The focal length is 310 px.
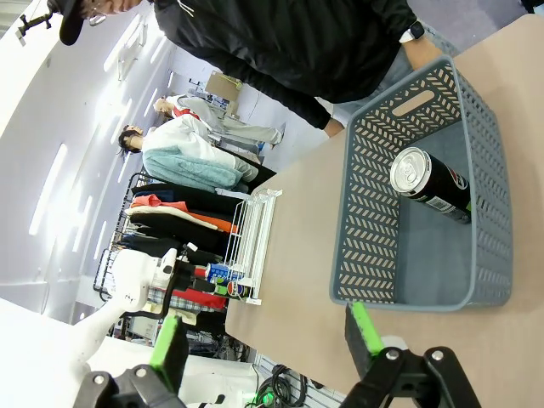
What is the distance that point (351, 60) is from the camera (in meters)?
0.642

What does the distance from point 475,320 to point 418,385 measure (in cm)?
35.2

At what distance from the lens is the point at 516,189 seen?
325mm

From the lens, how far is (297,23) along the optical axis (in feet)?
1.944

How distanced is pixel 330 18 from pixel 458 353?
68.0cm

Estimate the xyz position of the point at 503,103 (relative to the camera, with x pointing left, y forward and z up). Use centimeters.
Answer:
(-37.1, 36.4, 17.3)

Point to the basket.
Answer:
[365, 213]

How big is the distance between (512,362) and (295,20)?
72.8 cm

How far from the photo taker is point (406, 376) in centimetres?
9.3

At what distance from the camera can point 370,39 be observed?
600 mm

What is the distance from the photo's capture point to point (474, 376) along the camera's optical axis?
1.001ft

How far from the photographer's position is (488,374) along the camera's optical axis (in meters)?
0.285

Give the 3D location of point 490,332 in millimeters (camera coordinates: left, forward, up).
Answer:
(-292, 309, -156)

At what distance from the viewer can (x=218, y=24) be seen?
612 mm

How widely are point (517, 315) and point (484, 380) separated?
0.094 meters
